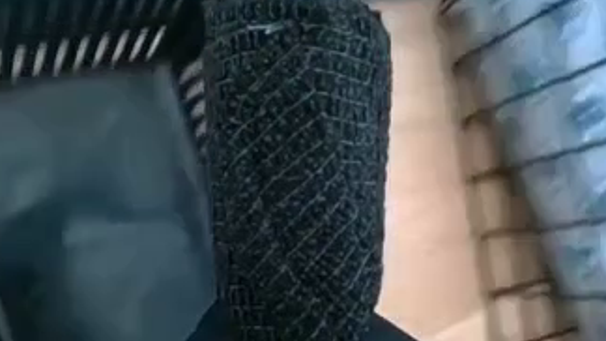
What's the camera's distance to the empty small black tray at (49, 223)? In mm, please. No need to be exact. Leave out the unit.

188

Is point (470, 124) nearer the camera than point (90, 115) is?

Nope.

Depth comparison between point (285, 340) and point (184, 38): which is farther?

point (184, 38)

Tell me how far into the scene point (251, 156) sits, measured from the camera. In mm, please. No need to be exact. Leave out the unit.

79

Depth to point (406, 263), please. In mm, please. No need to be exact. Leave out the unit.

277

